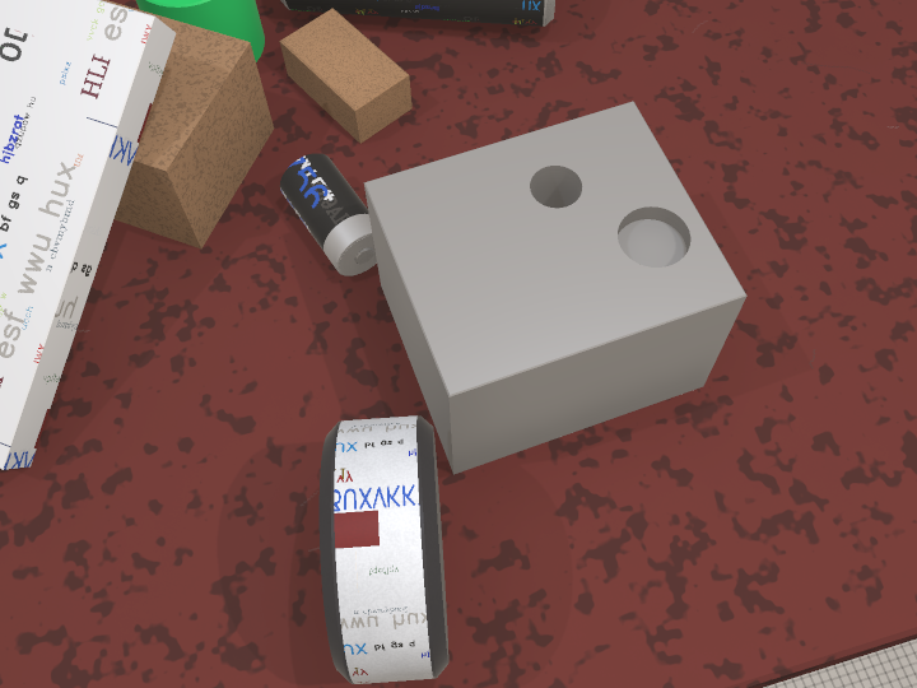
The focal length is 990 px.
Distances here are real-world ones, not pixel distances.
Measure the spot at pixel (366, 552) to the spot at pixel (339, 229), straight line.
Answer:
approximately 16.4 centimeters
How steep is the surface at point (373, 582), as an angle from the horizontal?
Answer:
approximately 31°
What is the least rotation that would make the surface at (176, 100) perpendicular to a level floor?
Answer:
approximately 90°
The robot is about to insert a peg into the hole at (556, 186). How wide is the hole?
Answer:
approximately 1.9 centimeters
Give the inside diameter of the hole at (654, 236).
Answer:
approximately 2.6 centimeters
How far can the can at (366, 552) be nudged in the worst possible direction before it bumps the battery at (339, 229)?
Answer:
approximately 8.9 centimeters
